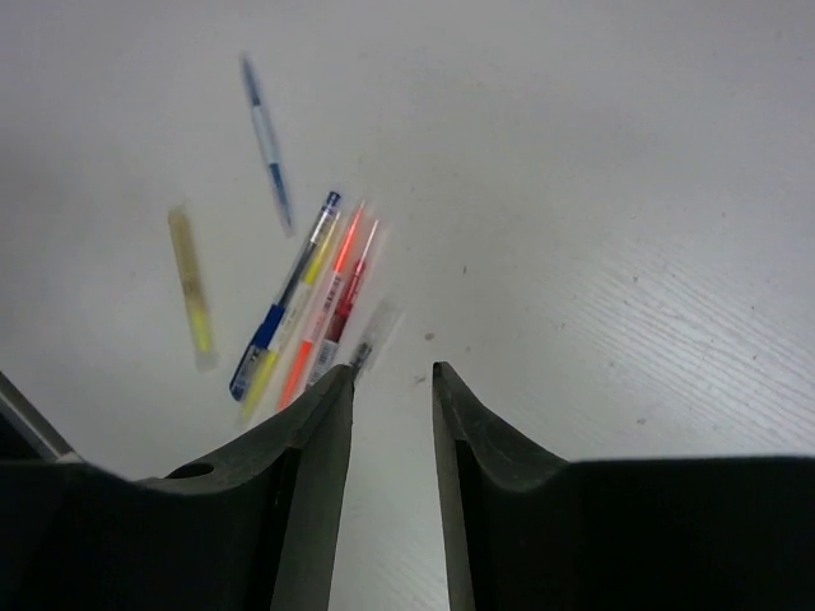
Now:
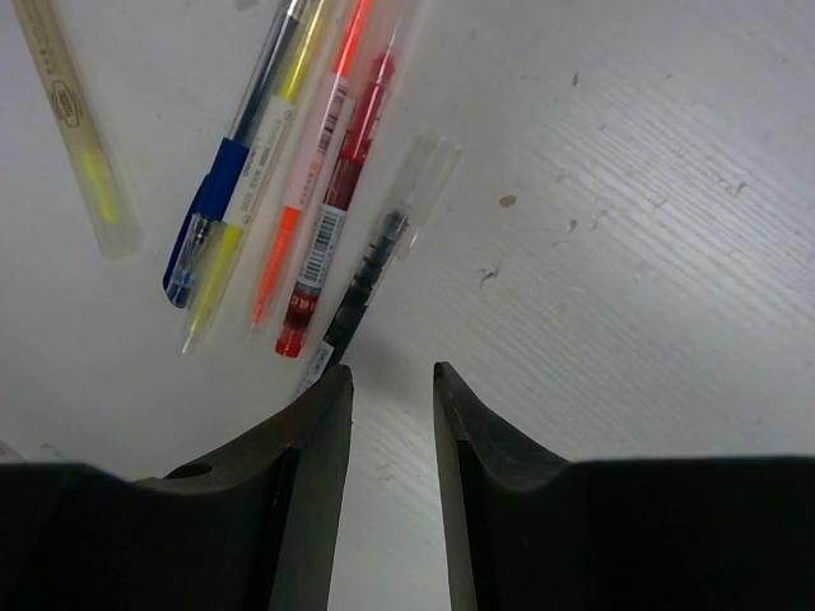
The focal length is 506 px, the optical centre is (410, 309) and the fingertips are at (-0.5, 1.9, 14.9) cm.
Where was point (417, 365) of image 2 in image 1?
[377, 440]
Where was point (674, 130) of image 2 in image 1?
[522, 294]
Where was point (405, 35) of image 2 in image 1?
[372, 250]
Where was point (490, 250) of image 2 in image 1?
[420, 365]
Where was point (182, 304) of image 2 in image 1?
[239, 398]
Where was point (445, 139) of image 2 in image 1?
[392, 303]
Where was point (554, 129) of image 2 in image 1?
[454, 295]
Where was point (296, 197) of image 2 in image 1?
[309, 335]
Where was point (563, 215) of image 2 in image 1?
[462, 344]
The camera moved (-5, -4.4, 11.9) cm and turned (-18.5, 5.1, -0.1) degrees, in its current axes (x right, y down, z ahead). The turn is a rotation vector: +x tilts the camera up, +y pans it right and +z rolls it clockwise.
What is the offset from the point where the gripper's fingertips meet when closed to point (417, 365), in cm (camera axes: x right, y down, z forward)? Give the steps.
Same point in image 1: (377, 440)
Lens distortion: small
Corrected for the turn = (377, 440) rotated by (18.5, -5.1, 0.1) degrees = (333, 274)
Shift in y = 274 − 365 = -91 px
Pixels from centre = 274 − 309 = -35 px
Depth = (focal length × move down − pixels from centre × move ahead) / shift = (506 × (-4.4) − (-35) × 11.9) / (-91) = (-2226.4 − (-416.5)) / (-91) = -1809.9 / (-91) = 19.9 cm
Right of the camera = (x − centre x) × depth / focal length = (417 − 410) × 19.9 / 506 = 0.3 cm
Down from the camera = (y − centre y) × depth / focal length = (365 − 309) × 19.9 / 506 = 2.2 cm
From the fingertips = (right, down, depth) − fingertips = (0.3, 2.2, 19.9) − (-0.5, 1.9, 14.9) = (0.8, 0.3, 5.0) cm
Between the fingers? no
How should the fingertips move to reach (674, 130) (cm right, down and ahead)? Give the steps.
Same point in image 1: (522, 294)
Lens distortion: small
Corrected for the turn = (522, 294) rotated by (18.5, -5.1, 0.1) degrees = (481, 125)
Shift in x = 481 − 674 = -193 px
Pixels from centre = 481 − 410 = 71 px
Depth = (focal length × move right − pixels from centre × move ahead) / shift = (506 × (-5) − 71 × 11.9) / (-193) = (-2530 − 844.9) / (-193) = -3374.9 / (-193) = 17.5 cm
Right of the camera ≈ 9.3 cm
Down from the camera ≈ -6.3 cm
From the fingertips = (right, down, depth) − fingertips = (9.3, -6.3, 17.5) − (-0.5, 1.9, 14.9) = (9.8, -8.2, 2.6) cm
Between the fingers? no
